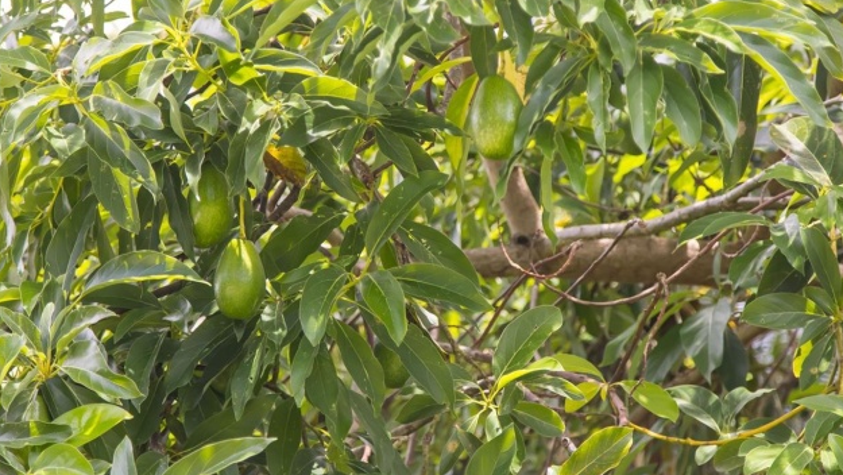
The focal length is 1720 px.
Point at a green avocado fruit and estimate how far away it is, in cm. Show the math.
Location: (495, 118)
Opposite edges: (492, 158), (497, 74)
Size in the image = √((497 - 492)² + (158 - 74)²) = 84 px
Actual size ≈ 11.0 cm
Distance from the camera = focal length · actual size / size in the image = 1720 · 11.0 / 84 = 225.2 cm
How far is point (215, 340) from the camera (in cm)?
241.5
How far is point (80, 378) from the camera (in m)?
2.198
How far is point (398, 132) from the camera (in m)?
2.438
